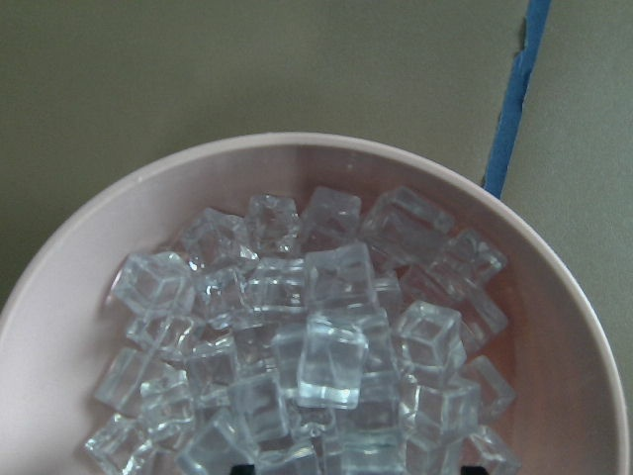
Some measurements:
1. Can you tell how far the spot at (x=186, y=32) is from the camera? Reply in plain English.
The depth at the spot at (x=186, y=32) is 228 mm.
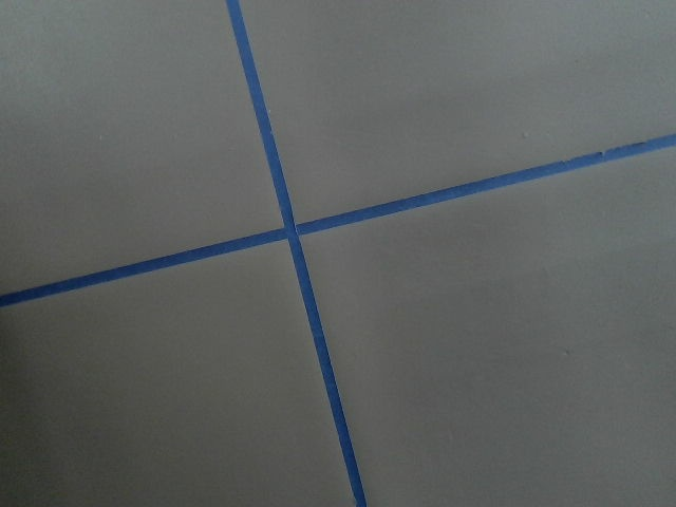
2. Can you tell how far the spot at (x=514, y=490) is from the camera? Reply in plain English.
The depth at the spot at (x=514, y=490) is 440 mm.
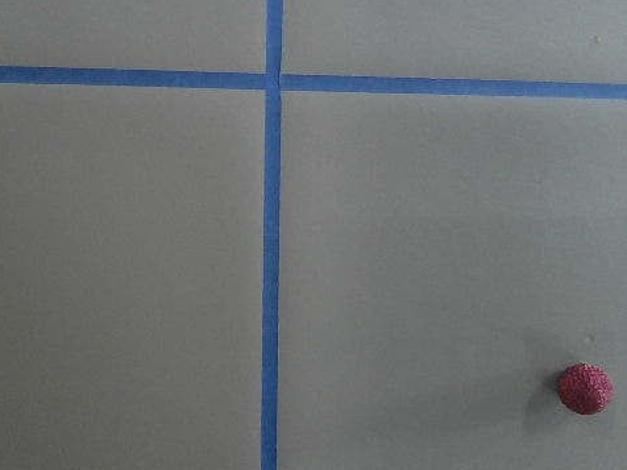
3. Can you tell how far the spot at (x=291, y=84) is from the camera? Reply in plain English.
The depth at the spot at (x=291, y=84) is 369 mm.
